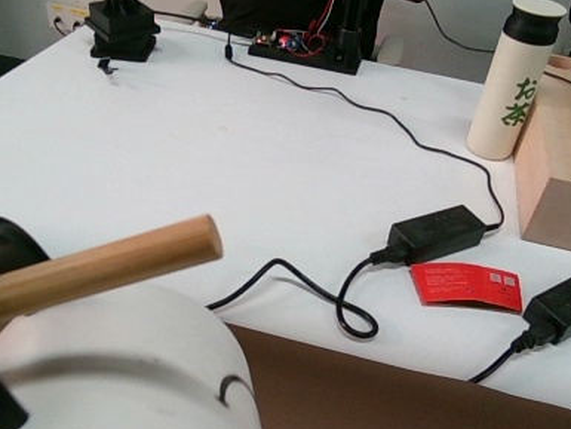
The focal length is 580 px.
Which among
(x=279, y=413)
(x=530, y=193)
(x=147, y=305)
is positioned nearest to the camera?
(x=147, y=305)

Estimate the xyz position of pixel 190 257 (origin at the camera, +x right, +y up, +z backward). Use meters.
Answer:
(-0.019, -0.009, -0.116)

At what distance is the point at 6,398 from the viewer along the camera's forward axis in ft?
0.37

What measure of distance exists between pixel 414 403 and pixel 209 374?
37.2 centimetres

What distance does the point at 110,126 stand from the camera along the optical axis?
80.4 cm

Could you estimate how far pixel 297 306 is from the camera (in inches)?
22.47

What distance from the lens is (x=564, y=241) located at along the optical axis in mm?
680

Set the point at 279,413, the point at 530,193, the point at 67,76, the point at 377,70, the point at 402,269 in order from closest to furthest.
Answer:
the point at 279,413, the point at 402,269, the point at 530,193, the point at 67,76, the point at 377,70

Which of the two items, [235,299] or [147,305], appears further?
[235,299]

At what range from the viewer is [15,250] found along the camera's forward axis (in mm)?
139

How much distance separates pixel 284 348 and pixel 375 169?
0.35 m

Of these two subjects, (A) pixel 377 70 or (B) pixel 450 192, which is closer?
(B) pixel 450 192

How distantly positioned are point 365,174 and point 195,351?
634 millimetres

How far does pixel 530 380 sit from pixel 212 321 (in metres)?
0.44

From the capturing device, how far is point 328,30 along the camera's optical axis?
3.433 feet

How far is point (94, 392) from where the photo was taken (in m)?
0.13

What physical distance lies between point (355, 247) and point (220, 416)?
52.0cm

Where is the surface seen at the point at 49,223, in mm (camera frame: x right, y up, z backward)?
(-260, -11, -634)

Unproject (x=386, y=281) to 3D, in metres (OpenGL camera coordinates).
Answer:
(0.108, -0.072, -0.611)

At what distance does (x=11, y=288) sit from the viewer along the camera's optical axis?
4.75 inches

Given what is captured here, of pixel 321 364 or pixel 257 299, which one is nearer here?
pixel 321 364

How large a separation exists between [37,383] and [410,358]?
1.472 ft

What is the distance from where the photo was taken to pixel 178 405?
13.2 cm
